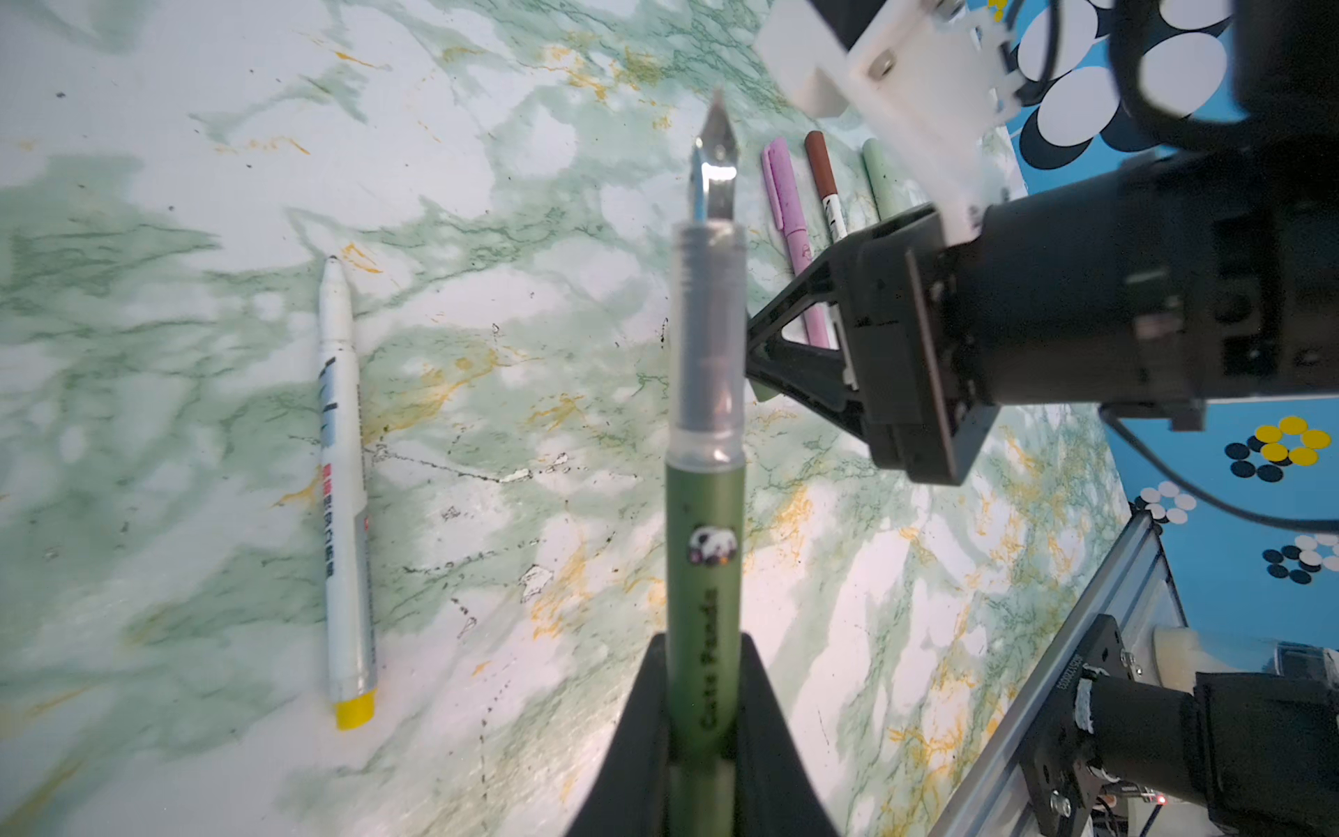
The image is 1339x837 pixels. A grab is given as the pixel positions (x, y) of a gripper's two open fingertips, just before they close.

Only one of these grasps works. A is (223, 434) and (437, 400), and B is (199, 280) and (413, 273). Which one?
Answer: A

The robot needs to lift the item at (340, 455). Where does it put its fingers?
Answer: [[275, 484], [407, 468]]

